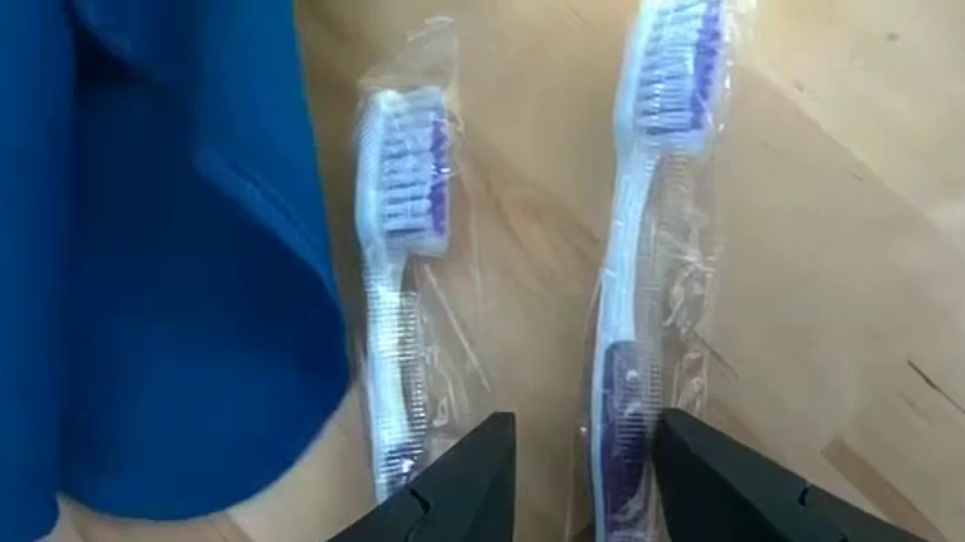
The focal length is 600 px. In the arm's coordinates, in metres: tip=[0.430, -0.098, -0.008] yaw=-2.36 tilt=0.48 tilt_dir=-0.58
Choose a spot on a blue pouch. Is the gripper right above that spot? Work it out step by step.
Blue pouch: at (125, 257)
Where the gripper would land: (597, 430)
Offset right in the picture ≈ -0.089 m
Offset up in the picture ≈ 0.031 m
Picture right, in the arm's axes = (cos(yaw), sin(yaw)) = (cos(-2.36), sin(-2.36)) = (-0.710, -0.704)
Picture up, in the arm's axes = (-sin(yaw), cos(yaw)) = (0.704, -0.710)
Move = offset right × picture right + offset up × picture up = -0.089 × (-0.710, -0.704) + 0.031 × (0.704, -0.710) = (0.085, 0.041) m
New position = tip + move = (0.430, -0.098) + (0.085, 0.041) = (0.515, -0.057) m
Length of the move = √(0.085² + 0.041²) = 0.094 m
Lined up (within 0.02 m)? 0.094 ≥ 0.02, so no
